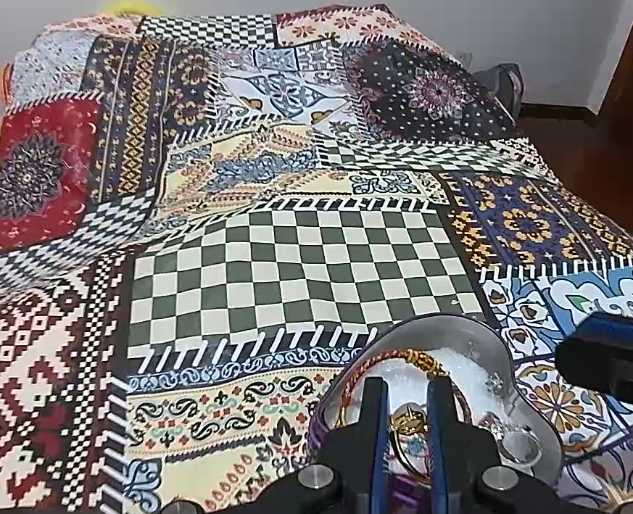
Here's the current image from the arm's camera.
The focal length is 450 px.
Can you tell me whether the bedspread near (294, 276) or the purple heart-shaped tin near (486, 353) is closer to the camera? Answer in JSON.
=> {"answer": "purple heart-shaped tin"}
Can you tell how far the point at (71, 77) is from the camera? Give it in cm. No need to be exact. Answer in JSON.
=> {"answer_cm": 49}
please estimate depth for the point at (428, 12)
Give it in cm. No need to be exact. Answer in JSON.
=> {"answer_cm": 141}
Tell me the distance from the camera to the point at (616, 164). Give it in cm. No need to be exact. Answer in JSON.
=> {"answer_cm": 167}
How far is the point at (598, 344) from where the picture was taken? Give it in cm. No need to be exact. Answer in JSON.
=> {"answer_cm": 11}
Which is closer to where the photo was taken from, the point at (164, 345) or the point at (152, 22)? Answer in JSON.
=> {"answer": "point at (164, 345)"}
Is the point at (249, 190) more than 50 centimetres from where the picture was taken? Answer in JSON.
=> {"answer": false}
